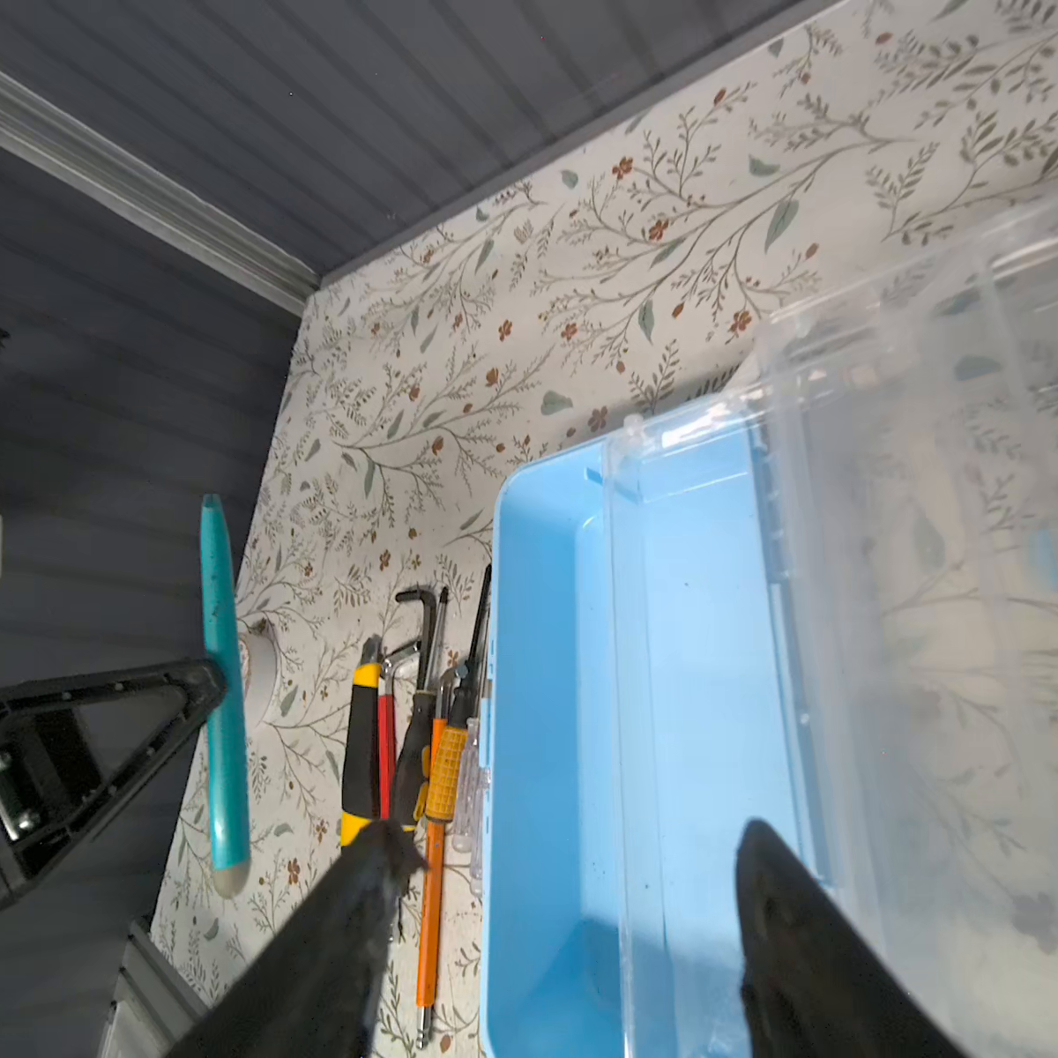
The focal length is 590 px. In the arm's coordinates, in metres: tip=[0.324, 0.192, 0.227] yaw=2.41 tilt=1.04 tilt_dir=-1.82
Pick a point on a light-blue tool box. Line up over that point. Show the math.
Light-blue tool box: pixel (994, 600)
Going straight down, the gripper lands at: (874, 808)
Error right in the image: about 0.061 m
Error up in the image: about 0.075 m
Image right, in the arm's axes = (cos(yaw), sin(yaw)) = (cos(2.41), sin(2.41)) = (-0.744, 0.668)
Image up, in the arm's axes = (-sin(yaw), cos(yaw)) = (-0.668, -0.744)
Move = error right * image right + error up * image up = 0.061 * (-0.744, 0.668) + 0.075 * (-0.668, -0.744) = (-0.095, -0.015) m
Target = tip + move = (0.324, 0.192) + (-0.095, -0.015) = (0.229, 0.177) m
Length of the move = sqrt((-0.095)^2 + (-0.015)^2) = 0.096 m
Lined up before the move (within 0.02 m)? 0.096 >= 0.02, so no
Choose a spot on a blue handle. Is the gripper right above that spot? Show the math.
Blue handle: pixel (230, 777)
Going straight down, the gripper lands at: (874, 808)
Error right in the image: about -0.196 m
Error up in the image: about 0.013 m
Image right, in the arm's axes = (cos(yaw), sin(yaw)) = (cos(2.41), sin(2.41)) = (-0.744, 0.668)
Image up, in the arm's axes = (-sin(yaw), cos(yaw)) = (-0.668, -0.744)
Move = error right * image right + error up * image up = -0.196 * (-0.744, 0.668) + 0.013 * (-0.668, -0.744) = (0.137, -0.141) m
Target = tip + move = (0.324, 0.192) + (0.137, -0.141) = (0.461, 0.051) m
Length of the move = sqrt(0.137^2 + (-0.141)^2) = 0.197 m
Lined up (within 0.02 m)? 0.197 >= 0.02, so no
